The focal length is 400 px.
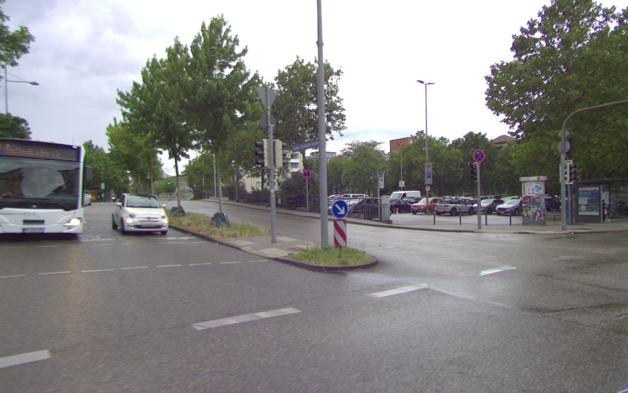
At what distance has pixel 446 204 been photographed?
119ft

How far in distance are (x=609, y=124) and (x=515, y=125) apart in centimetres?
475

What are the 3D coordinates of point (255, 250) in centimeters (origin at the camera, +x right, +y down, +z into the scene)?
(-165, 145, 1112)

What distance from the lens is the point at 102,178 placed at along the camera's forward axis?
67569 millimetres

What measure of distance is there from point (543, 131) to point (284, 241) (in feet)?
65.8

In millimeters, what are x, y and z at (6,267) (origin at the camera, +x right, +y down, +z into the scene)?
(-6079, 1345, 7722)

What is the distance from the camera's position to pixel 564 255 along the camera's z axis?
1033 cm

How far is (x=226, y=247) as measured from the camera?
38.8 feet

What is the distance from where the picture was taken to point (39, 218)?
11.3m

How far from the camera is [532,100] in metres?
23.0

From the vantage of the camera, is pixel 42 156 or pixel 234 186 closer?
pixel 42 156

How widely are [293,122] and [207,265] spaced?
2065 centimetres

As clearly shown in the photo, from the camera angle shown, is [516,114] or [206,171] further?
[206,171]

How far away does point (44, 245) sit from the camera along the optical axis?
10.8 m

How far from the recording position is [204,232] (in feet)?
47.8

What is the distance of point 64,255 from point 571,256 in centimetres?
1237

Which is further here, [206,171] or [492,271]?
[206,171]

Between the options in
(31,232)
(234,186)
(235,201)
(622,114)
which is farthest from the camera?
(234,186)

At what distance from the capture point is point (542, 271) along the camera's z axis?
819 centimetres

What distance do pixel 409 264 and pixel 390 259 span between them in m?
0.79

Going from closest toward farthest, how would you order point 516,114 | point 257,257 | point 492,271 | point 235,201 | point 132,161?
1. point 492,271
2. point 257,257
3. point 516,114
4. point 235,201
5. point 132,161

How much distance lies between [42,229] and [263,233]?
6.88 metres

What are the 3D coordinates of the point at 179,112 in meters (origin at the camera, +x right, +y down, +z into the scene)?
(-5.48, -3.29, 16.12)
